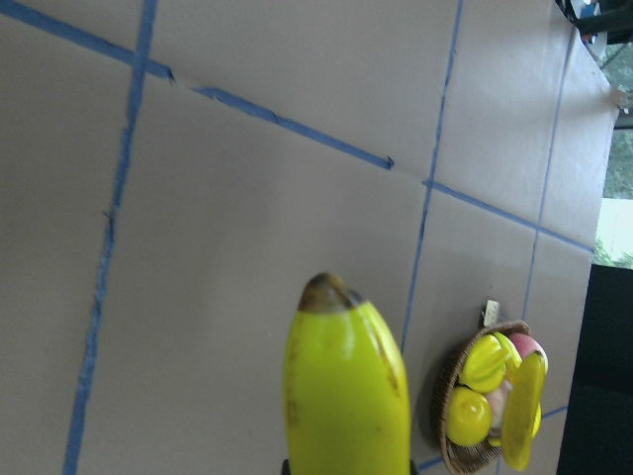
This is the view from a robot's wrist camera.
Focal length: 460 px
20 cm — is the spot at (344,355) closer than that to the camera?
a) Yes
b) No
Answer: a) Yes
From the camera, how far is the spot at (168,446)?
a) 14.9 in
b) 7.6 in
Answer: a) 14.9 in
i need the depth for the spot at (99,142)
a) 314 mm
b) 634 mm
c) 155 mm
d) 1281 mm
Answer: a) 314 mm
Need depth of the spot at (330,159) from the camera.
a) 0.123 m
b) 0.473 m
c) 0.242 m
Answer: b) 0.473 m
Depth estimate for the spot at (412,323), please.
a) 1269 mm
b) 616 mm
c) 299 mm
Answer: b) 616 mm
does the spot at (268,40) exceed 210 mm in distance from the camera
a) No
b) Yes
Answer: b) Yes
